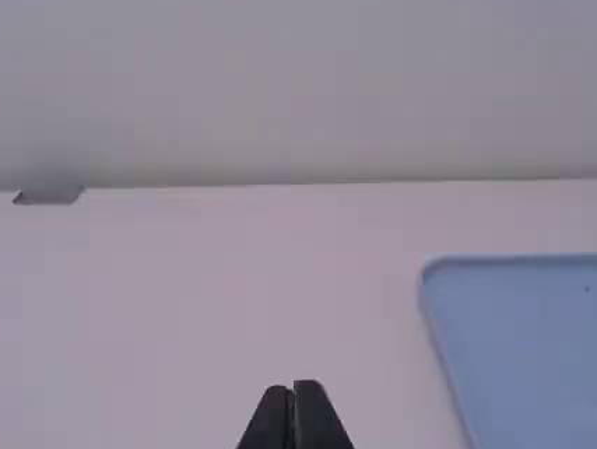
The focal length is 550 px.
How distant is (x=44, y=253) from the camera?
480 mm

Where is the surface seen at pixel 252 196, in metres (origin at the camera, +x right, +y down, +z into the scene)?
(-0.048, -0.029, 0.568)

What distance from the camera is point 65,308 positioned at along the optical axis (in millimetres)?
419

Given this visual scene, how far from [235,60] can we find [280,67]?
0.045m

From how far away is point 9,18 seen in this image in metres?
0.512

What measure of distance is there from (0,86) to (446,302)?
476mm

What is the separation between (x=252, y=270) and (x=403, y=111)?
0.805ft

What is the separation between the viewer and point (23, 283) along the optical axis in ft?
1.454

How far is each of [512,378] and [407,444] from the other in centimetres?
8.8

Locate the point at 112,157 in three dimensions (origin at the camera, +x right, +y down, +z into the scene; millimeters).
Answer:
(-202, -73, 590)

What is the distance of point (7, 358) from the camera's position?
0.373m

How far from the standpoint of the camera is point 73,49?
53.0cm

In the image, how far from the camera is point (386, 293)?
0.436 metres

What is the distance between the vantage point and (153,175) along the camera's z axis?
0.603 metres

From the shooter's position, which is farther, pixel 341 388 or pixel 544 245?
pixel 544 245

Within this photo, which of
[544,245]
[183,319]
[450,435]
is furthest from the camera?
[544,245]

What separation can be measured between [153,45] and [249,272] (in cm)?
24.8

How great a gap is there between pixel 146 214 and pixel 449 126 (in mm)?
329

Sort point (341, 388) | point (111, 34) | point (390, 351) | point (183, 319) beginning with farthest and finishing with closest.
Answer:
1. point (111, 34)
2. point (183, 319)
3. point (390, 351)
4. point (341, 388)

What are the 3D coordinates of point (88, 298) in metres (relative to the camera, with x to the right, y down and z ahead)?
(-0.164, 0.058, 0.428)

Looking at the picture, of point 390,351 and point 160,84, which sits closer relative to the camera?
point 390,351

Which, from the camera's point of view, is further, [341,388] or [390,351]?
[390,351]

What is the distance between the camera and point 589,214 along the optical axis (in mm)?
536
